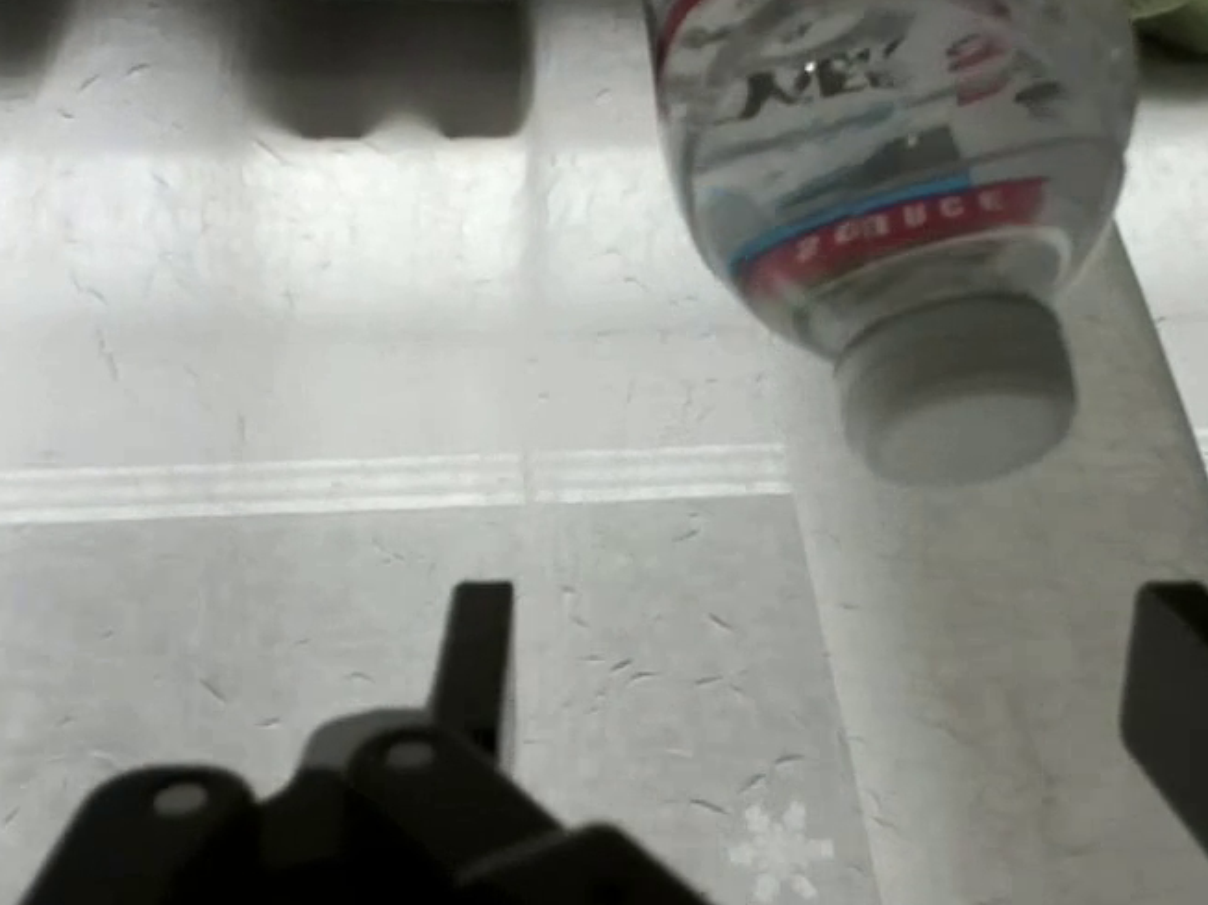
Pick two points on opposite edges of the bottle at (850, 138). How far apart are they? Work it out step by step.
True size ≈ 5.9 cm
Edge pixels: (670, 164), (1135, 98)
Size in the image = √((1135 - 670)² + (164 - 98)²) = 470 px
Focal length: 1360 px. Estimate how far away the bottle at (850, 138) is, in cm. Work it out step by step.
Depth = focal length × true size / size in the image = 1360 × 5.9 / 470 = 17.1 cm
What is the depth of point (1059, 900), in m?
0.249
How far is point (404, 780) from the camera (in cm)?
11.5
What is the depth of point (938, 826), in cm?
25.7
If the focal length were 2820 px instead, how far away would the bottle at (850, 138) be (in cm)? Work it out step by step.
Depth = focal length × true size / size in the image = 2820 × 5.9 / 470 = 35.4 cm
